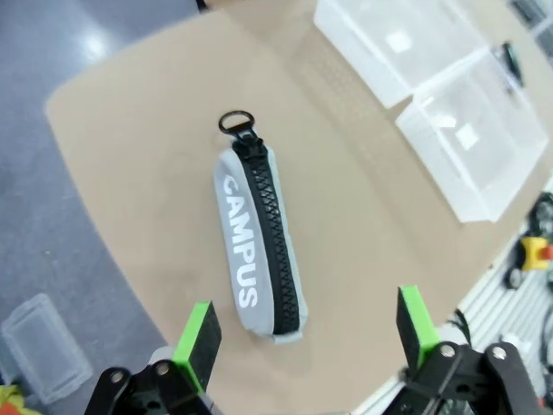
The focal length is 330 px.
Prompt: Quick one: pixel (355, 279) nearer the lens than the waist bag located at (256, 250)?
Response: No.

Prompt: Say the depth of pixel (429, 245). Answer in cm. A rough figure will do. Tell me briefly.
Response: The distance from the camera to pixel (429, 245) is 45 centimetres.

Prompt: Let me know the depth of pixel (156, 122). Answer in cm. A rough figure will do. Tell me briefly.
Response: The depth of pixel (156, 122) is 40 centimetres.

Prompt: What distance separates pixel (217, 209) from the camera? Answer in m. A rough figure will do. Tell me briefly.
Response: Pixel (217, 209) appears at a camera distance of 0.40 metres.

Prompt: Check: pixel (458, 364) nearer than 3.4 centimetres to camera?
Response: No.

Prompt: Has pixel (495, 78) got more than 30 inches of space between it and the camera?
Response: No.

